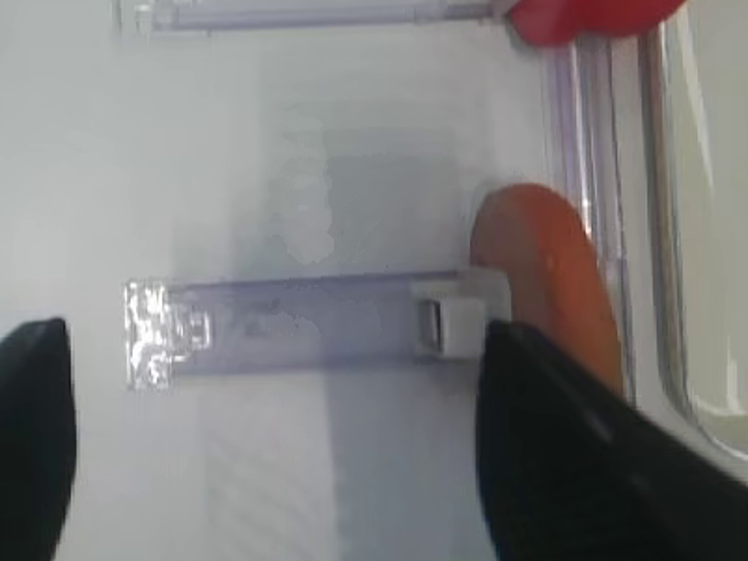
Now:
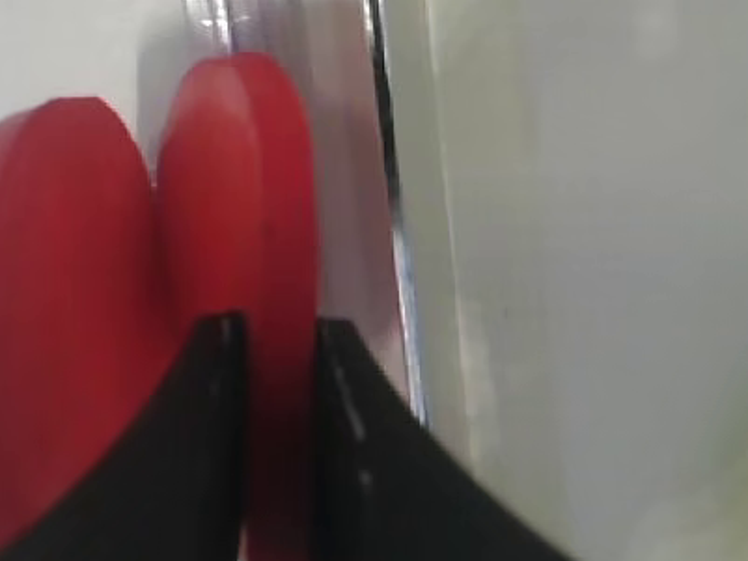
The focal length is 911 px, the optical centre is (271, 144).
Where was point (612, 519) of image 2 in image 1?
[728, 134]
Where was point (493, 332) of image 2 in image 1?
[667, 22]
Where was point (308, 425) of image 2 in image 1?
on the gripper
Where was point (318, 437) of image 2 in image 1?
on the gripper
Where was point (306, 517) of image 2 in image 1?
on the gripper
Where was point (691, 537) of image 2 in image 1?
out of view
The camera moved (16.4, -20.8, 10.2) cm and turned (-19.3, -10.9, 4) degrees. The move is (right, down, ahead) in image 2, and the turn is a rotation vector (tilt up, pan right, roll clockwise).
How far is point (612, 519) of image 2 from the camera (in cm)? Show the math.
Same point in image 1: (728, 134)
Lens distortion: small
Without the rotation = (728, 134) rotated by (19.3, 10.9, -4) degrees = (1005, -258)
Parallax in y = -258 − 519 = -777 px
Pixels from centre = -258 − 144 = -402 px
Depth = (focal length × move down − pixels from centre × move ahead) ÷ parallax = (911 × (-20.8) − (-402) × 10.2) ÷ (-777) = (-18948.8 − (-4100.4)) ÷ (-777) = -14848.4 ÷ (-777) = 19.1 cm
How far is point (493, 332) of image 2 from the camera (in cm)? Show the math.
Same point in image 1: (667, 22)
Lens distortion: small
Without the rotation = (667, 22) rotated by (19.3, 10.9, -4) degrees = (941, -401)
Parallax in y = -401 − 332 = -733 px
Pixels from centre = -401 − 144 = -545 px
Depth = (focal length × move down − pixels from centre × move ahead) ÷ parallax = (911 × (-20.8) − (-545) × 10.2) ÷ (-733) = (-18948.8 − (-5559)) ÷ (-733) = -13389.8 ÷ (-733) = 18.3 cm
